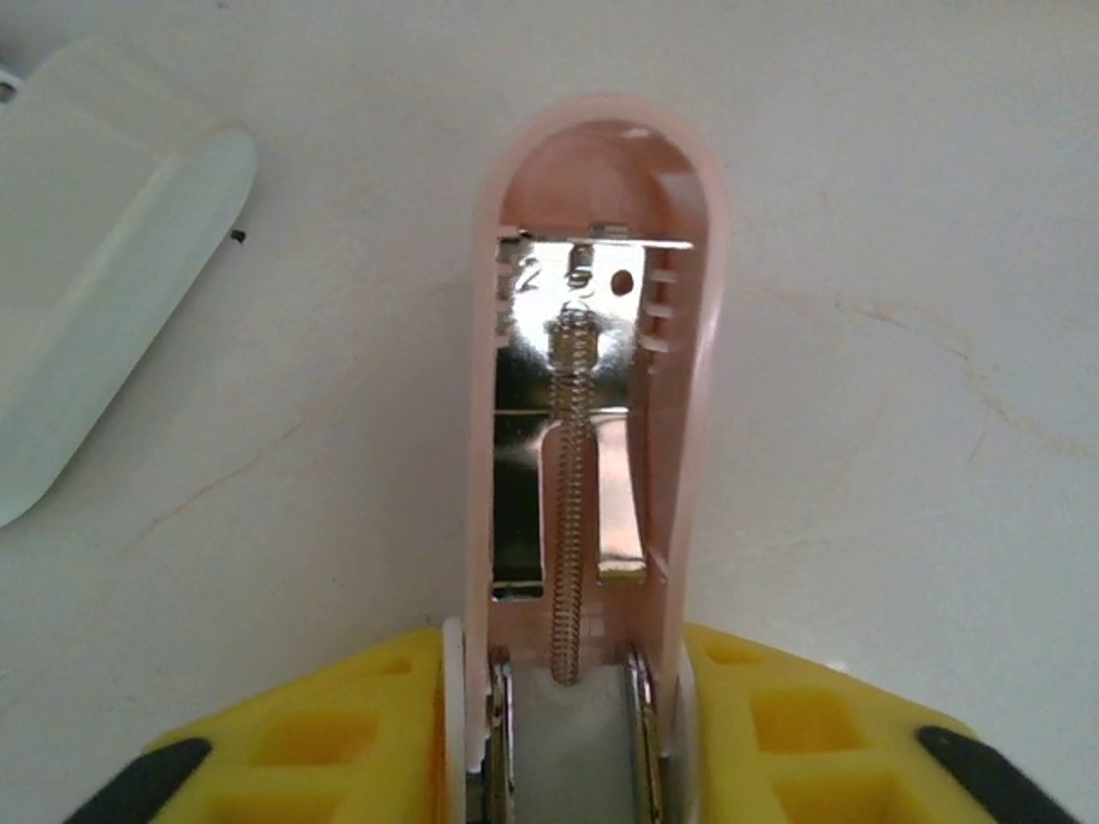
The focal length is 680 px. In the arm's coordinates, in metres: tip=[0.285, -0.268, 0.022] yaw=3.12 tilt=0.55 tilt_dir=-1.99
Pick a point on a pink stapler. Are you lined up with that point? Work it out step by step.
Pink stapler: pixel (593, 344)
Going straight down, the gripper lands at: (561, 662)
Gap right in the image ≈ -0.002 m
Gap up in the image ≈ 0.040 m
Image right, in the arm's axes = (cos(yaw), sin(yaw)) = (cos(3.12), sin(3.12)) = (-1.000, 0.022)
Image up, in the arm's axes = (-sin(yaw), cos(yaw)) = (-0.022, -1.000)
Move = gap right · image right + gap up · image up = -0.002 · (-1.000, 0.022) + 0.040 · (-0.022, -1.000) = (0.001, -0.040) m
Target = tip + move = (0.285, -0.268) + (0.001, -0.040) = (0.286, -0.308) m
Distance to move = √(0.001² + (-0.040)²) = 0.040 m
Lined up (within 0.02 m)? 0.040 ≥ 0.02, so no
